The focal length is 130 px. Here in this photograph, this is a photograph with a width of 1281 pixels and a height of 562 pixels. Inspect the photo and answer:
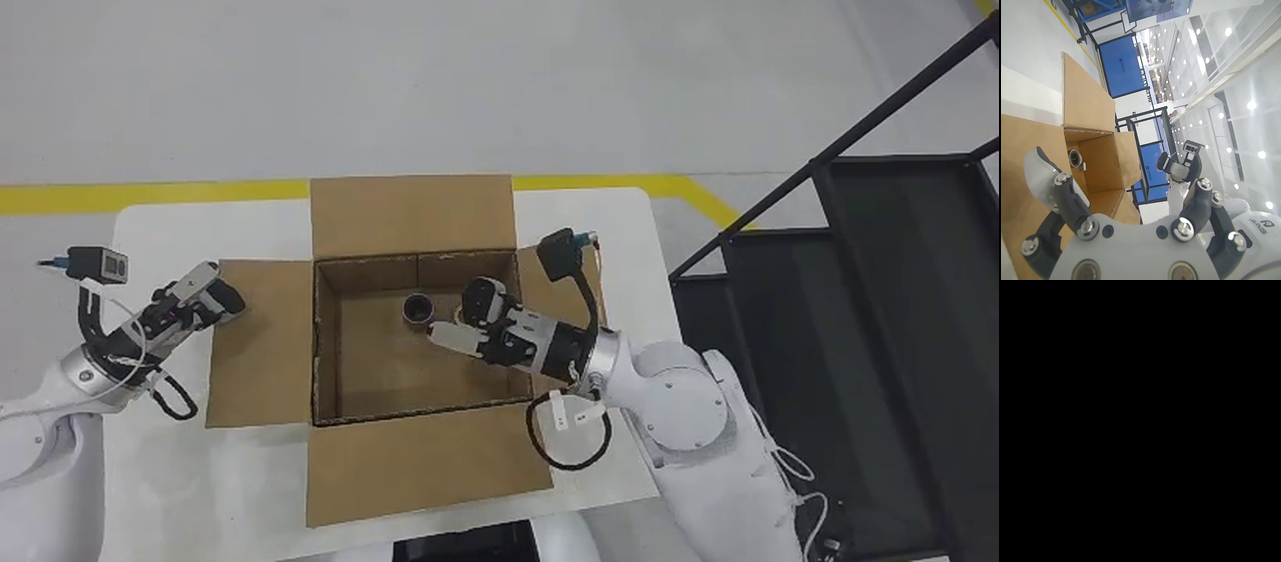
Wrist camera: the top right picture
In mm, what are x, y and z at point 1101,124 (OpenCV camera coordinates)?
(-105, -43, 335)

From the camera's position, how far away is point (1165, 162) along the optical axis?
0.40 meters

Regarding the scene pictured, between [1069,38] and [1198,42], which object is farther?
[1198,42]

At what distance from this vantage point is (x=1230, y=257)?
5.6 cm

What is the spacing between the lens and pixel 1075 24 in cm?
215.7

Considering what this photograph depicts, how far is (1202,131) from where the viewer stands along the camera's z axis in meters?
5.58

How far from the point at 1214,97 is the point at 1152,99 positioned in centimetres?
309.3

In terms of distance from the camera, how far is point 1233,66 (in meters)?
3.67

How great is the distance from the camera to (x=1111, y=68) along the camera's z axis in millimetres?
3171

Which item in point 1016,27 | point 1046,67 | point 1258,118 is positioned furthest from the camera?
point 1258,118

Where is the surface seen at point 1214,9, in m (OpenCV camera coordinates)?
(1.774, -3.136, 2.878)

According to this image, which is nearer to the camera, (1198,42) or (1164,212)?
(1164,212)

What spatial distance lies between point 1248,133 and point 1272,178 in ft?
4.99

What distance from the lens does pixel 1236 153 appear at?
4536 millimetres

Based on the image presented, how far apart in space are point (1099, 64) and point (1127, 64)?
2.331 feet

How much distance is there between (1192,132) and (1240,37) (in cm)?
362.4

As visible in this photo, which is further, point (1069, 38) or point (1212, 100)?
point (1212, 100)

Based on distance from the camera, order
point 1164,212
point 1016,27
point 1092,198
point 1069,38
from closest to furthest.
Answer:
point 1092,198 < point 1016,27 < point 1069,38 < point 1164,212

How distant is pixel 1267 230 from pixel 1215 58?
5316 mm

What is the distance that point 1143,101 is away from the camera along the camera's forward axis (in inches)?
124.41

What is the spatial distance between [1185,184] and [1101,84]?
3116mm

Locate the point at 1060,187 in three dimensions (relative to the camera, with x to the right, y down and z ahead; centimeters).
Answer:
(-4.8, 2.9, 7.1)

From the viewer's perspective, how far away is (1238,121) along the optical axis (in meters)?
4.26
